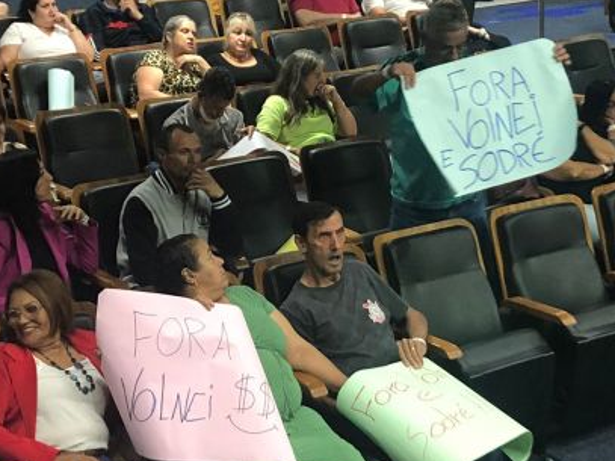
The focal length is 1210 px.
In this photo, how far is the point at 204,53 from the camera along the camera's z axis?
665cm

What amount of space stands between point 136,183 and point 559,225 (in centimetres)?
159

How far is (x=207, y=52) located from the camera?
6.67 m

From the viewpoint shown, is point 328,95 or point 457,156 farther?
point 328,95

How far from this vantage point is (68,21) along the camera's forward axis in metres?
6.83

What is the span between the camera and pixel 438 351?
3.84 m

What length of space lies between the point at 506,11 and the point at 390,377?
28.8 ft

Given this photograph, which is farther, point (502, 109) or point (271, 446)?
point (502, 109)

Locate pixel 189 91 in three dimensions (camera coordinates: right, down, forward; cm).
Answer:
(-60, -70, 610)

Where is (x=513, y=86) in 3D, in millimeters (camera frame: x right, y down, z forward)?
(716, -501, 4259)

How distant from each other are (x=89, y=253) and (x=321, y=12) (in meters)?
4.02

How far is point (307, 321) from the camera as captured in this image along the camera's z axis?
371cm

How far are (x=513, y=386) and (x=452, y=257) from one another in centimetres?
49

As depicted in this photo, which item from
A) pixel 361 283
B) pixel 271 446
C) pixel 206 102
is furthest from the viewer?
pixel 206 102

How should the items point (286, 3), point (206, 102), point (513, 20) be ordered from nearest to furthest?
point (206, 102)
point (286, 3)
point (513, 20)

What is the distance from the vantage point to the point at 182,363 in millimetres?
3105

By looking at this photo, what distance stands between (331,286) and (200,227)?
2.43ft

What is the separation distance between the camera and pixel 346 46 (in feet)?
23.7

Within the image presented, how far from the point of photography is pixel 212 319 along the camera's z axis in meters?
3.19

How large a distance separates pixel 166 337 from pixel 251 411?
0.29m

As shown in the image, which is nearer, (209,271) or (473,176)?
(209,271)

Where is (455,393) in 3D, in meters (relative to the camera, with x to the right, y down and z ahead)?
(0.41, 0.46, 3.44)

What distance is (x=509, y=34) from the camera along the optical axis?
10279 millimetres
